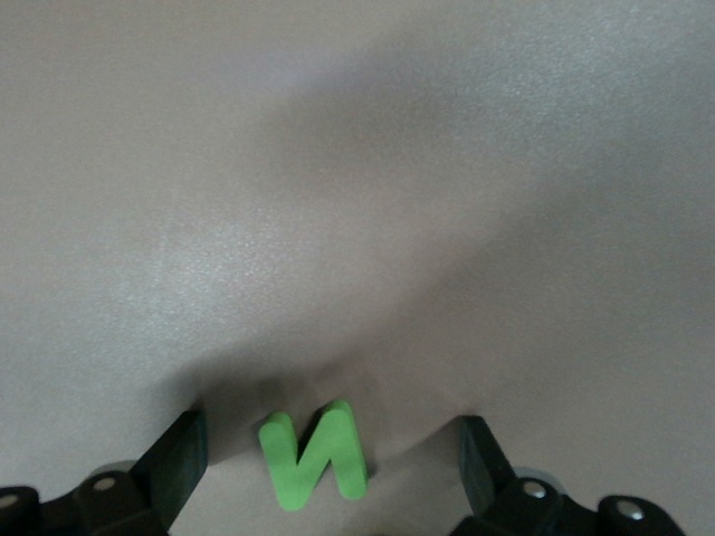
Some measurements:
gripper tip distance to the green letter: 0.03 metres
